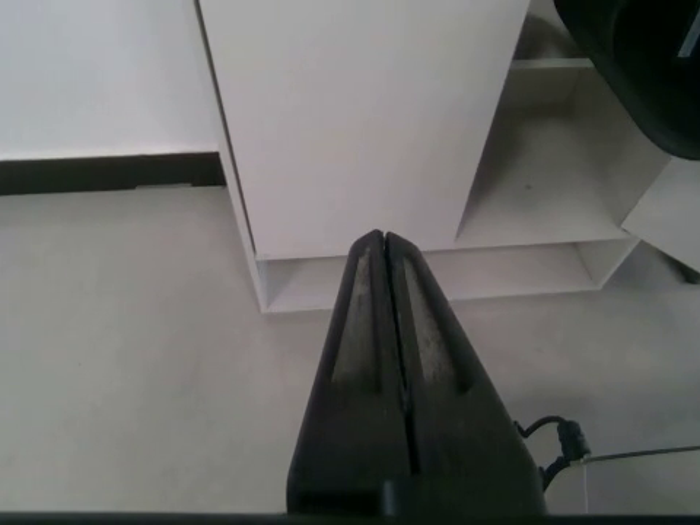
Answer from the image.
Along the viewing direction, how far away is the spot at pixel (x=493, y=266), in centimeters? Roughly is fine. 56 centimeters.
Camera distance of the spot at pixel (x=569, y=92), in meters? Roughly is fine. 0.59 meters.
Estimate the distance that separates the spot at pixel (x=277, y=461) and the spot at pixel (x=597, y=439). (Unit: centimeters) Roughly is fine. 32 centimeters.
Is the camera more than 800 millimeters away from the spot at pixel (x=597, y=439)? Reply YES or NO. NO.
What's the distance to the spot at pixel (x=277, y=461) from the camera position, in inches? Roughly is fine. 18 inches.
